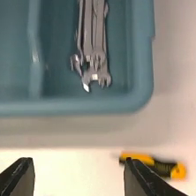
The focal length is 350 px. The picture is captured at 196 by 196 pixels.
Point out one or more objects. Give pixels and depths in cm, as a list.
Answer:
- silver wrenches (91, 30): 47.1 cm

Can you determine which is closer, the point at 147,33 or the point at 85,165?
the point at 147,33

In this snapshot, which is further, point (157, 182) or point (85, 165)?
point (85, 165)

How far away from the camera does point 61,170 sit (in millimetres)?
427

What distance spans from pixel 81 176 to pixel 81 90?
11.0 centimetres

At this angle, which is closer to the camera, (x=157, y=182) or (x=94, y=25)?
(x=157, y=182)

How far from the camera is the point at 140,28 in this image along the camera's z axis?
1.237 ft

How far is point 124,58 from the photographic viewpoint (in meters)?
0.451

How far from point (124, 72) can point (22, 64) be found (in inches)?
5.44

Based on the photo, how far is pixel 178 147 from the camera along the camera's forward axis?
0.419 m

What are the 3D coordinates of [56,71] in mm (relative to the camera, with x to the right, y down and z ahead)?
(-54, -34, 457)

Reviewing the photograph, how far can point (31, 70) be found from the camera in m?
0.418

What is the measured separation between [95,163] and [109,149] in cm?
2.4

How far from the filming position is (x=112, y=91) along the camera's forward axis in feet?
1.462

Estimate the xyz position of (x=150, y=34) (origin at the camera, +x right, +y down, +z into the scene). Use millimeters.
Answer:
(54, -66, 372)

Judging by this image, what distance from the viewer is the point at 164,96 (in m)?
0.442

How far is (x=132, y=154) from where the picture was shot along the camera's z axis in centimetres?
41.7

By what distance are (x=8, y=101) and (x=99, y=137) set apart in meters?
0.126
